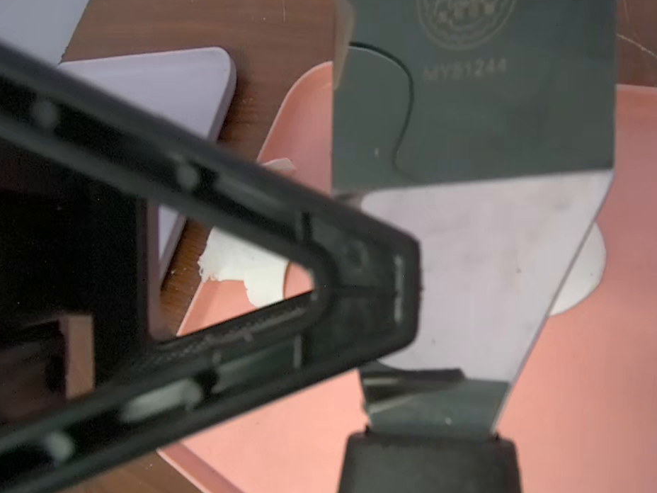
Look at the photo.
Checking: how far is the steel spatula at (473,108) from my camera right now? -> 9.0 centimeters
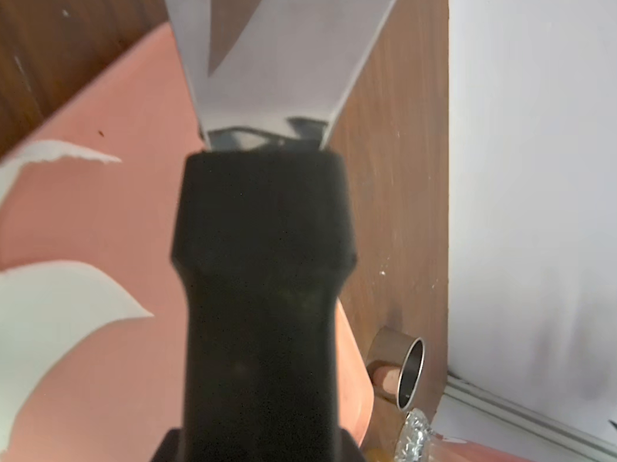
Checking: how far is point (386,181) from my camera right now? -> 42.1 centimeters
